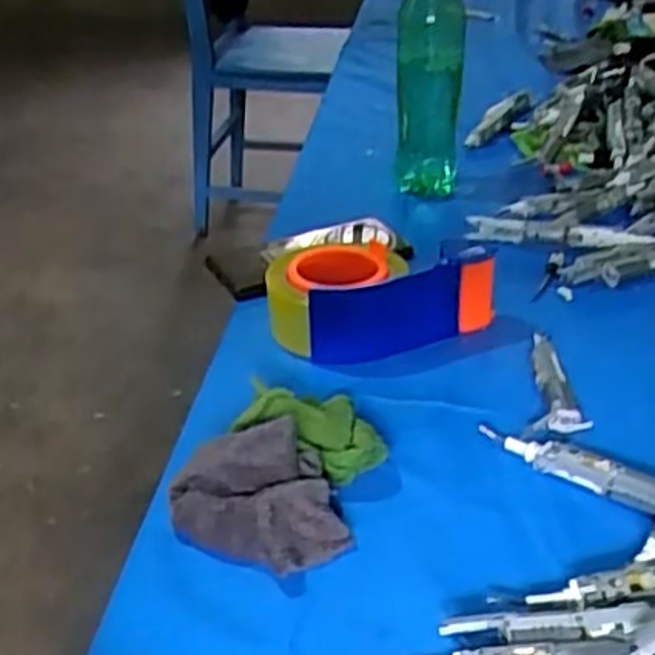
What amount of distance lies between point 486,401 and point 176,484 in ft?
0.695

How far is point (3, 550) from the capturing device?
1.408 m

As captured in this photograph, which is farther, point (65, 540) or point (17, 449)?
point (17, 449)

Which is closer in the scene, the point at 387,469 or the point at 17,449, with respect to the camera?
the point at 387,469

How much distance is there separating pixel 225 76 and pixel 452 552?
1.792m

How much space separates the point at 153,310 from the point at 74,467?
50.0 centimetres

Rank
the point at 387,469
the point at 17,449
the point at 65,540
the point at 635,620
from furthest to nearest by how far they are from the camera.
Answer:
the point at 17,449 → the point at 65,540 → the point at 387,469 → the point at 635,620

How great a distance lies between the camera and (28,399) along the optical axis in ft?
5.705

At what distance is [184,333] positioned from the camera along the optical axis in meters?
1.864

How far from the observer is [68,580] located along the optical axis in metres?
1.332

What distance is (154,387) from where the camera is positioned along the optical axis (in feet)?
5.671

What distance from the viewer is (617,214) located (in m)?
0.829

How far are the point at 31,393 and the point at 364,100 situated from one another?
0.945 metres

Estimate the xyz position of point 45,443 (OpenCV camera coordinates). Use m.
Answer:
(-0.489, 0.201, 1.607)

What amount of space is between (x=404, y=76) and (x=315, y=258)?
0.309 m

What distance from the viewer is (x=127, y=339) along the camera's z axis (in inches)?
74.05

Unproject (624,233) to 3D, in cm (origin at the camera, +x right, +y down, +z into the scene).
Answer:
(25.1, -7.9, 77.2)

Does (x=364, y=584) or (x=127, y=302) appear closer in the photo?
(x=364, y=584)

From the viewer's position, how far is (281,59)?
6.728 ft

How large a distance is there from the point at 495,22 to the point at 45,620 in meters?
1.144

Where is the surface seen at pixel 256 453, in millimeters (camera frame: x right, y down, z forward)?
(-39, 69, 502)

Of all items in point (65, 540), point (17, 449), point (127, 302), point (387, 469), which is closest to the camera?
point (387, 469)

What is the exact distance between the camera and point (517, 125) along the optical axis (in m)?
1.013
